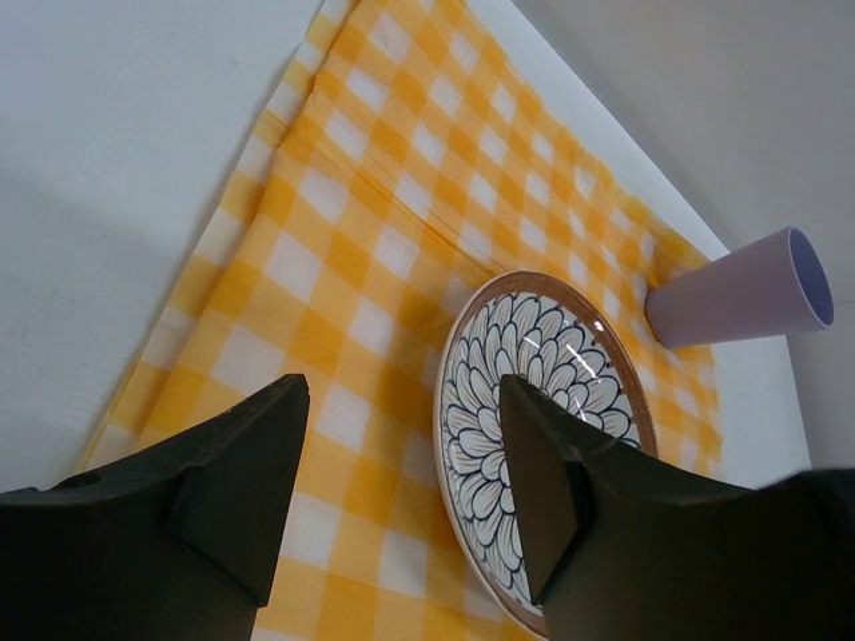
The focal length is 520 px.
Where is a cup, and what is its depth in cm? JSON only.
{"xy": [767, 287], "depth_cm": 40.4}
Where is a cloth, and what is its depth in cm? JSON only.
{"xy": [425, 179], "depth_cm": 32.5}
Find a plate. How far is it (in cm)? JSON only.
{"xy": [527, 323], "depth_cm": 33.7}
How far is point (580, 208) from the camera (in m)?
0.449
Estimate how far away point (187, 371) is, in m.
0.196
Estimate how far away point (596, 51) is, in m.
0.557
